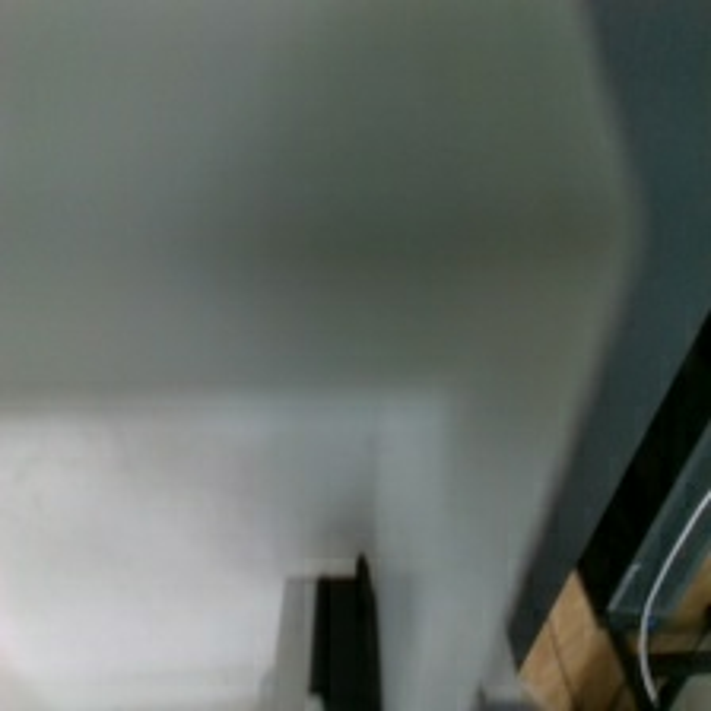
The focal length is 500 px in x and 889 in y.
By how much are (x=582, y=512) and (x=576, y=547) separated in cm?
2.2

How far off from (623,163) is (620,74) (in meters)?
0.029

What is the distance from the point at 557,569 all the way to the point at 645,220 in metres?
0.165

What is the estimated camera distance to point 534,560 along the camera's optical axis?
359mm

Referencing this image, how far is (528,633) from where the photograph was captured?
15.51 inches

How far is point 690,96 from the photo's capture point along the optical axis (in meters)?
0.249

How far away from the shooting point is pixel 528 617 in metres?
0.385

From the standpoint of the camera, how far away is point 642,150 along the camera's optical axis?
25.3cm

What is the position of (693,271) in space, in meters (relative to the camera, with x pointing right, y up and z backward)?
(0.196, 0.026, -0.295)

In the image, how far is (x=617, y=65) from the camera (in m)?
0.232

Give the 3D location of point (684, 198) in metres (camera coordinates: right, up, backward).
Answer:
(0.175, 0.046, -0.273)

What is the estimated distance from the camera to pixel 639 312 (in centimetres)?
29.5

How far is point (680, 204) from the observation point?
10.78 inches

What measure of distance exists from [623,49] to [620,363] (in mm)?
119

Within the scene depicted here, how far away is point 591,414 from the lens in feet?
1.040

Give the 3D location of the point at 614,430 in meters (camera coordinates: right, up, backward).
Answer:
(0.166, -0.030, -0.329)
